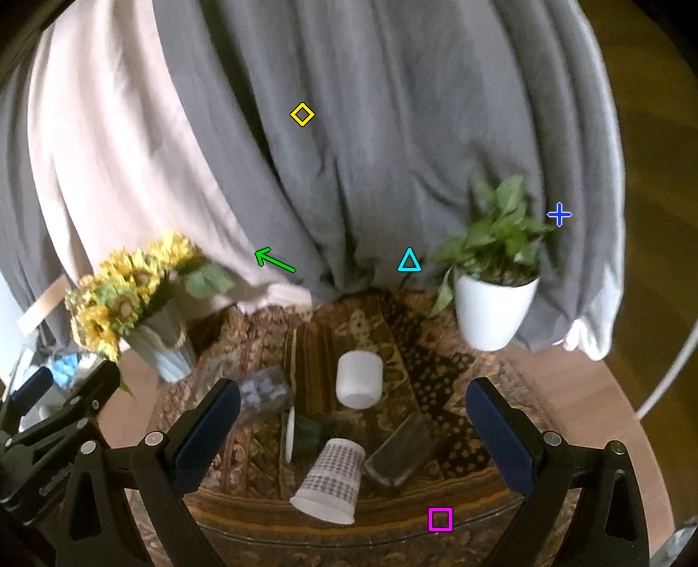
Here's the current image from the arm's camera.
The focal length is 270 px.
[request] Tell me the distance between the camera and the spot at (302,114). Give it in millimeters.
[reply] 345
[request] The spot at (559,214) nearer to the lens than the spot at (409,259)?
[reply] yes
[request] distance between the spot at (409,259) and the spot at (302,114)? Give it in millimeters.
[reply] 288
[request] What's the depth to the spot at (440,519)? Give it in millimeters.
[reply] 213
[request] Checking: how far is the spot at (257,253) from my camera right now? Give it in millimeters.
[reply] 560
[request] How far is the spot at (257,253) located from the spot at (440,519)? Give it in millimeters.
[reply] 565
